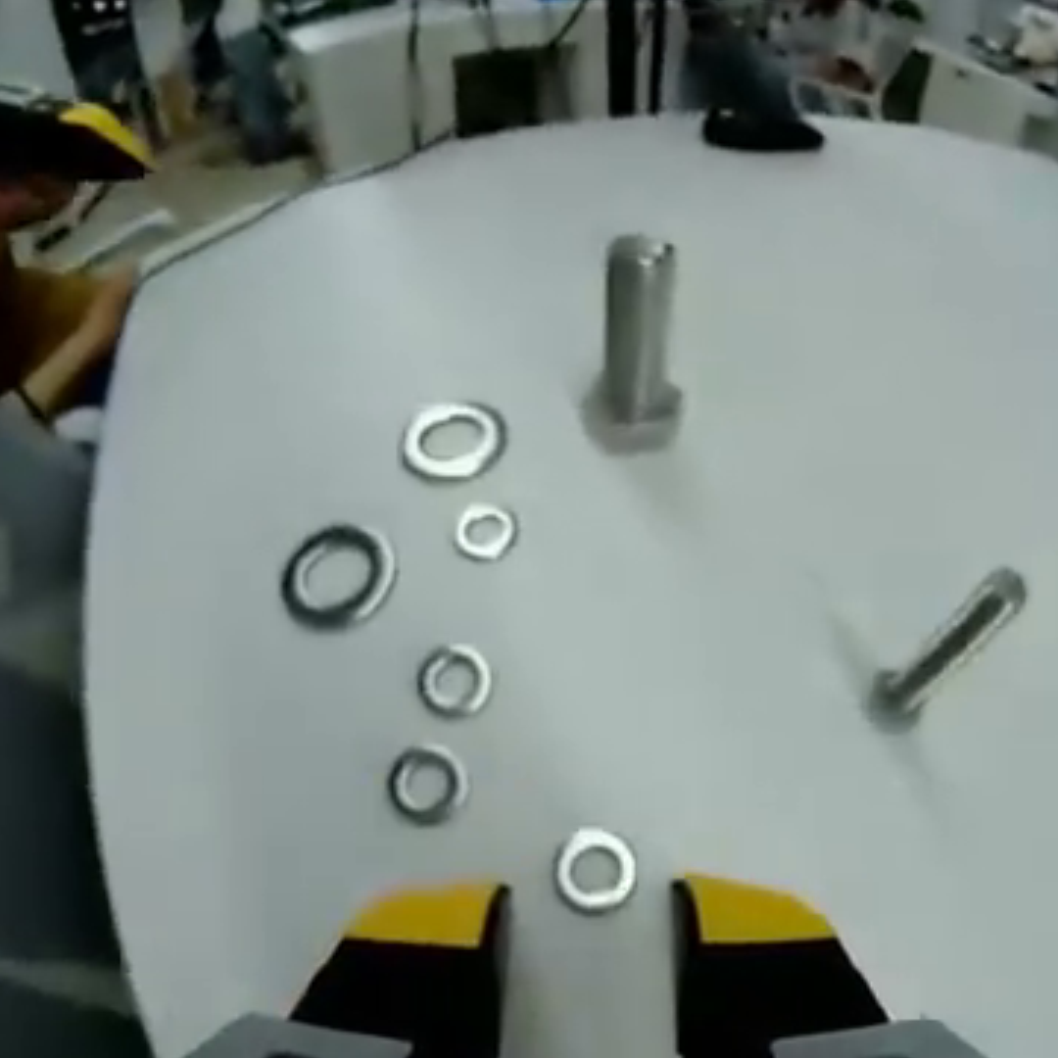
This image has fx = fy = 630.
Question: Splitting the picture with one vertical line so the small steel bolt @ [953, 645] and the small steel washer @ [601, 871] land on different sides, which side gets the small steel washer @ [601, 871]: left or right?
Answer: left

Question: To switch this shot from landscape to portrait, suppose you rotate it a quarter turn to the left, counterclockwise. Would the small steel bolt @ [953, 645] then sit above or below the small steel washer @ [601, 871]?
Answer: above

Question: Trimming the image upward from its lower edge, which of the large upright steel bolt @ [633, 333] or the small steel washer @ [601, 871] is the last to be trimmed off?
Answer: the large upright steel bolt

